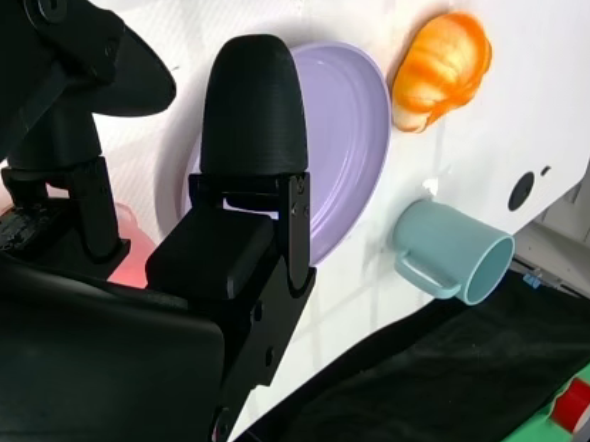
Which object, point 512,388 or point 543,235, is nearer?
point 512,388

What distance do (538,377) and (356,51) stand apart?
0.801 metres

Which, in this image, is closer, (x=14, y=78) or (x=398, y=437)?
(x=14, y=78)

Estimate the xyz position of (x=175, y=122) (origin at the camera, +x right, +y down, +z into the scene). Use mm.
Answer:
(-76, -62, 349)

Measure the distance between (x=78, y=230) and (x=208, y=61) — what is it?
0.252 m

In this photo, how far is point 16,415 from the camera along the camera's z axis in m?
0.063

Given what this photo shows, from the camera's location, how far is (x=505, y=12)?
0.561 m

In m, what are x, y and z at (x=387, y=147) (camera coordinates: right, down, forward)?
(0.076, -0.062, 0.477)

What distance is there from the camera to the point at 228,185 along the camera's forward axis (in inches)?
5.35

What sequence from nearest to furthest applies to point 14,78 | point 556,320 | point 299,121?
point 14,78 → point 299,121 → point 556,320

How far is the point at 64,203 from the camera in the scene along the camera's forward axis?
0.117 meters

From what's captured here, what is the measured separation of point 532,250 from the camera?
227.5cm

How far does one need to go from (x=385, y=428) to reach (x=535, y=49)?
578mm

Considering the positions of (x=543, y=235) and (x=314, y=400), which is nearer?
(x=314, y=400)

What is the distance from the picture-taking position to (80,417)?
2.73 inches

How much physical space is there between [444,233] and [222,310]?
0.484 meters

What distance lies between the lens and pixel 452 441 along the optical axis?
2.918 feet

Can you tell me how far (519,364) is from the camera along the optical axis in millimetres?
1005

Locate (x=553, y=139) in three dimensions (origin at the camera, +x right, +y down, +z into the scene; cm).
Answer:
(34.9, -11.1, 79.3)

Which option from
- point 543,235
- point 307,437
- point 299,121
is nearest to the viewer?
point 299,121

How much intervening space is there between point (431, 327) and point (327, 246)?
1.924 ft

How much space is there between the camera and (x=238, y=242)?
0.120 metres

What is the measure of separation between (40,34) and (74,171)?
0.037 meters
